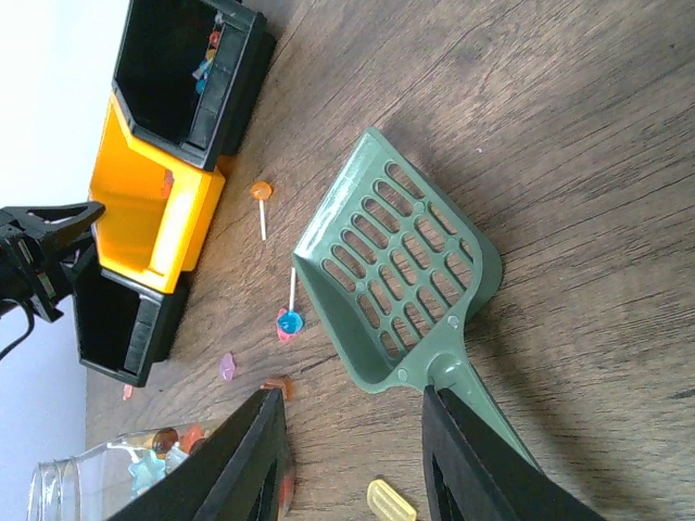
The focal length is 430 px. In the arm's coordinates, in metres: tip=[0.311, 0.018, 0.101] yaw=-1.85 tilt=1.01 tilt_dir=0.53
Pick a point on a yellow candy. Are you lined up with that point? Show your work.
Yellow candy: pixel (384, 502)
Where the gripper would land if it went straight down: (538, 386)
Offset right in the image ≈ -0.080 m
Offset up in the image ≈ -0.059 m
Image right, in the arm's axes = (cos(yaw), sin(yaw)) = (cos(-1.85), sin(-1.85)) = (-0.276, -0.961)
Image up, in the arm's axes = (-sin(yaw), cos(yaw)) = (0.961, -0.276)
Move = offset right × image right + offset up × image up = -0.080 × (-0.276, -0.961) + (-0.059) × (0.961, -0.276) = (-0.035, 0.093) m
Goal = tip + move = (0.311, 0.018) + (-0.035, 0.093) = (0.276, 0.111) m
Distance to move = √((-0.035)² + 0.093²) = 0.099 m
Lined up (within 0.02 m)? 0.099 ≥ 0.02, so no
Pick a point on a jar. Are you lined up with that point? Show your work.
Jar: pixel (85, 487)
Where the gripper would land if it went straight down: (538, 386)
Offset right in the image ≈ -0.176 m
Offset up in the image ≈ -0.055 m
Image right, in the arm's axes = (cos(yaw), sin(yaw)) = (cos(-1.85), sin(-1.85)) = (-0.276, -0.961)
Image up, in the arm's axes = (-sin(yaw), cos(yaw)) = (0.961, -0.276)
Move = offset right × image right + offset up × image up = -0.176 × (-0.276, -0.961) + (-0.055) × (0.961, -0.276) = (-0.004, 0.184) m
Goal = tip + move = (0.311, 0.018) + (-0.004, 0.184) = (0.307, 0.202) m
Distance to move = √((-0.004)² + 0.184²) = 0.184 m
Lined up (within 0.02 m)? 0.184 ≥ 0.02, so no
